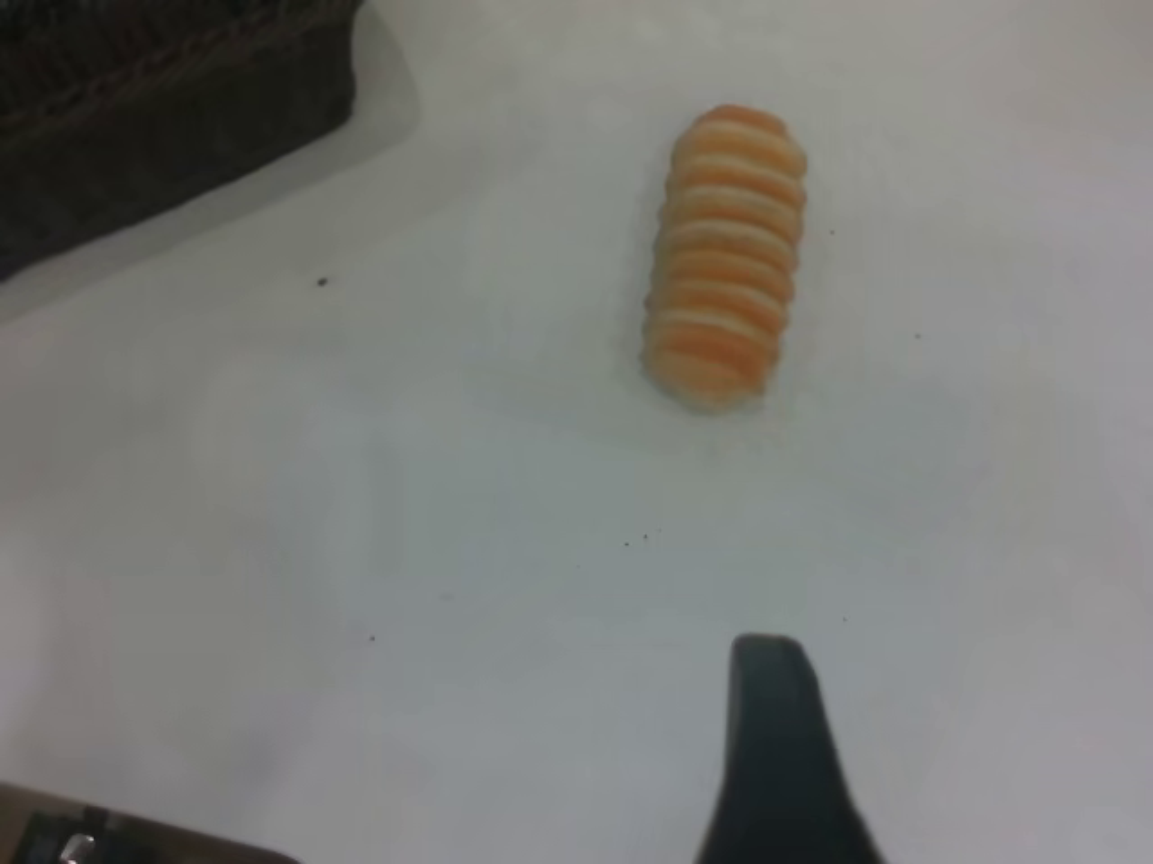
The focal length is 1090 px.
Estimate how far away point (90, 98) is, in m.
0.44
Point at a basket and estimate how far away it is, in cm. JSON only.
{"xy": [141, 103], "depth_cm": 45.7}
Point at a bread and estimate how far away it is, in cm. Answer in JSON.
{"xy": [734, 193], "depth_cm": 48.3}
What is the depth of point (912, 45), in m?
0.57
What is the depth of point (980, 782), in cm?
42.5
